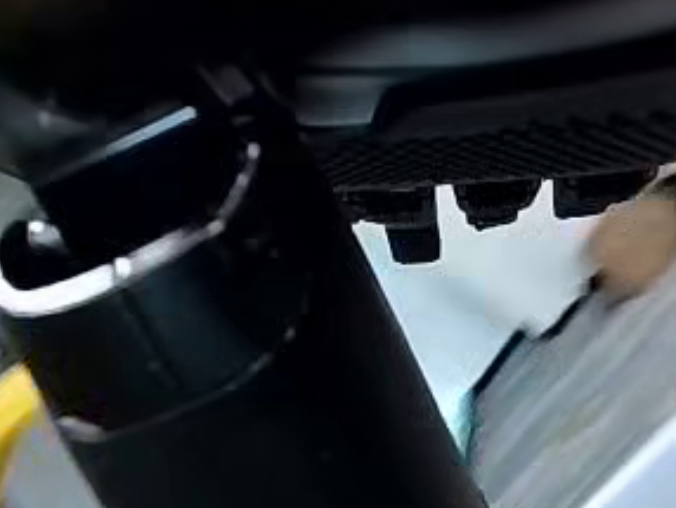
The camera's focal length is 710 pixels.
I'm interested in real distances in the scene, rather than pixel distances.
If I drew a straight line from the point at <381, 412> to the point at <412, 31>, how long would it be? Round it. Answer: Just about 3 cm.
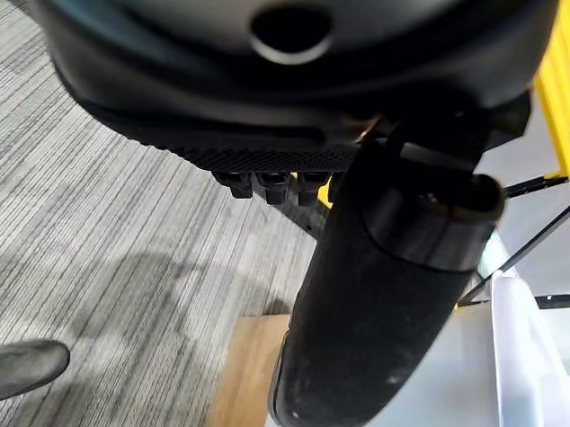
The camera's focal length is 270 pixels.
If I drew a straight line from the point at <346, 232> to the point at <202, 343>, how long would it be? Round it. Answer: Just about 58 cm.
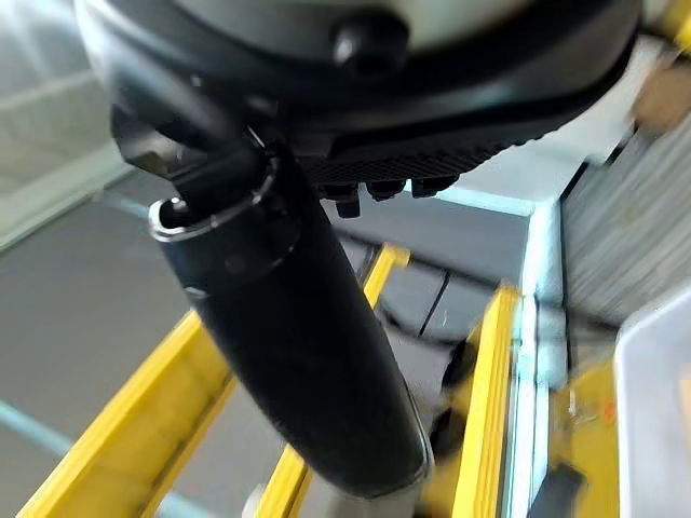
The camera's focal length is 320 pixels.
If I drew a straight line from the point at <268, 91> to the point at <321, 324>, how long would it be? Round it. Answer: Just about 5 cm.
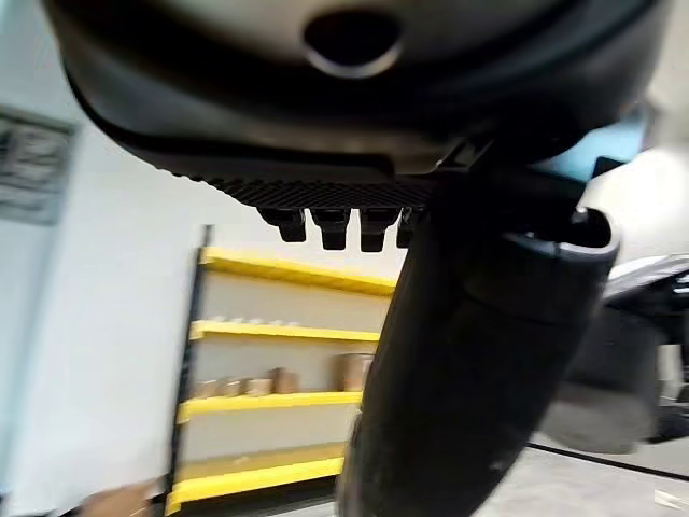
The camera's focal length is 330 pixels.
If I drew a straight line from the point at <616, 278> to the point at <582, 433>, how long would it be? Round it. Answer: Just about 13 cm.
